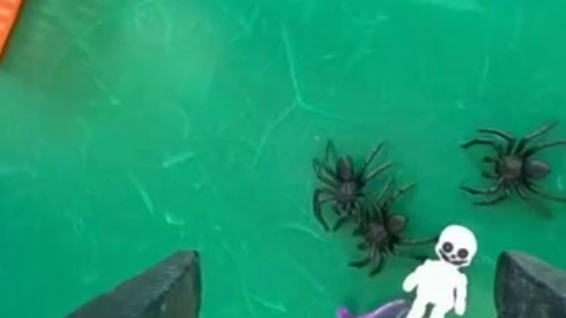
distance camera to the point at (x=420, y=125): 7 inches
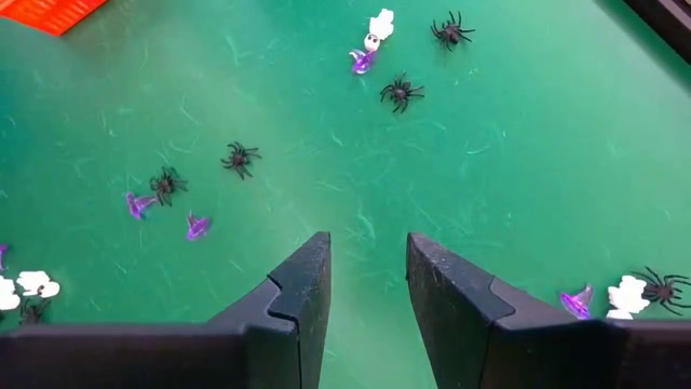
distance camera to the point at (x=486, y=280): 3 inches
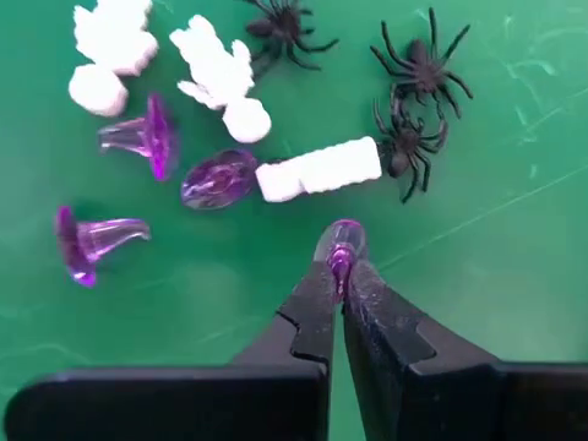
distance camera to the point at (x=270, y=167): 5 inches
